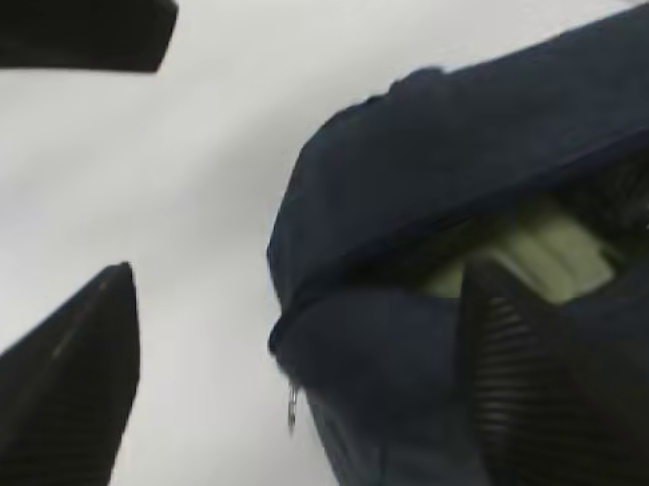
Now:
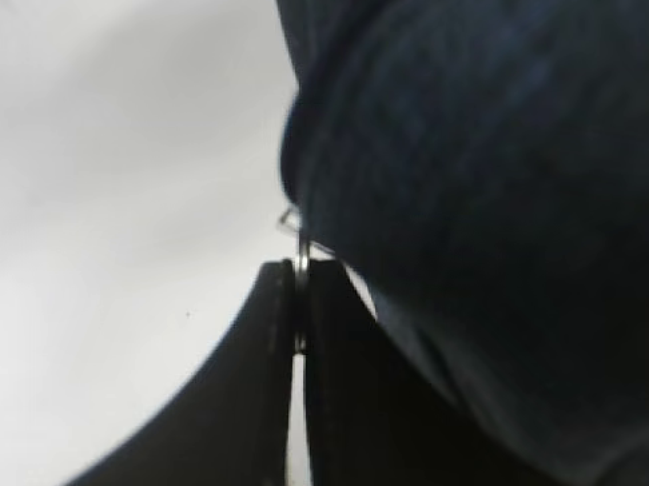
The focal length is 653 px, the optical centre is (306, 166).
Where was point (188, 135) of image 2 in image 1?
[164, 285]
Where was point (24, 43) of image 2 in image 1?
[41, 206]
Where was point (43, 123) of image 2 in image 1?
[57, 271]
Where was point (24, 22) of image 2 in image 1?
[40, 189]
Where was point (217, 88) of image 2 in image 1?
[184, 250]
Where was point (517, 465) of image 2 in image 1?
on the gripper
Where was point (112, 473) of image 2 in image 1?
on the gripper
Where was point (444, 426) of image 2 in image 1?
on the gripper
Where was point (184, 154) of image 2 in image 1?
[161, 299]
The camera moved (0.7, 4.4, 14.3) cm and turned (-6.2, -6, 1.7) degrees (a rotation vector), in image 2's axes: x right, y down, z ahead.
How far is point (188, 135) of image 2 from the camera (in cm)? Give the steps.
Match in image 1: (164, 285)
Lens distortion: small
With the camera's turn undone = (164, 285) rotated by (6.2, 6, -1.7) degrees = (238, 215)
Shift in y = 215 − 135 = 80 px
Pixels from centre = 215 − 166 = 49 px
Depth = (focal length × move down − pixels from centre × move ahead) ÷ shift = (653 × 4.4 − 49 × 14.3) ÷ 80 = (2873.2 − 700.7) ÷ 80 = 2172.5 ÷ 80 = 27.2 cm
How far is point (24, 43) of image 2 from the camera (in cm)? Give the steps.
Match in image 1: (41, 206)
Lens distortion: small
With the camera's turn undone = (41, 206) rotated by (6.2, 6, -1.7) degrees = (118, 142)
Shift in y = 142 − 43 = 99 px
Pixels from centre = 142 − 166 = -24 px
Depth = (focal length × move down − pixels from centre × move ahead) ÷ shift = (653 × 4.4 − (-24) × 14.3) ÷ 99 = (2873.2 − (-343.2)) ÷ 99 = 3216.4 ÷ 99 = 32.5 cm
